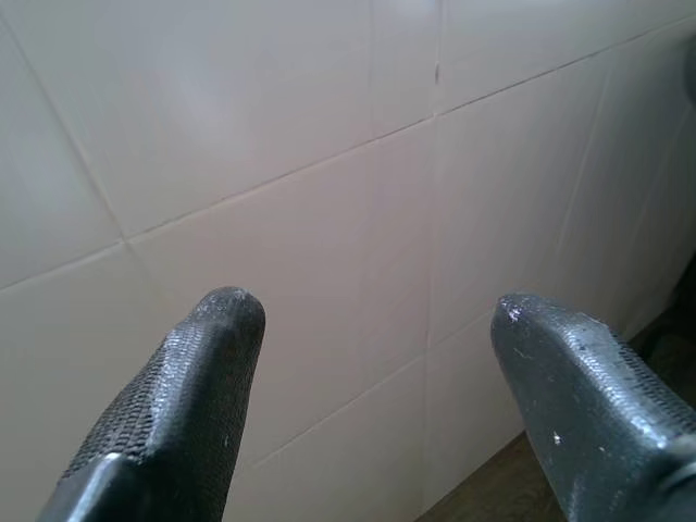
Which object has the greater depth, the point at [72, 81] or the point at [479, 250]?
the point at [479, 250]
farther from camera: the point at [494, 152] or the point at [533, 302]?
the point at [494, 152]
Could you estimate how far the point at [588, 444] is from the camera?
6.7 centimeters
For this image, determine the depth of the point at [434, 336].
45.4 centimeters
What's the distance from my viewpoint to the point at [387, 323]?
39.5 centimeters
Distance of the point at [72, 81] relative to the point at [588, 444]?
21.0 centimeters
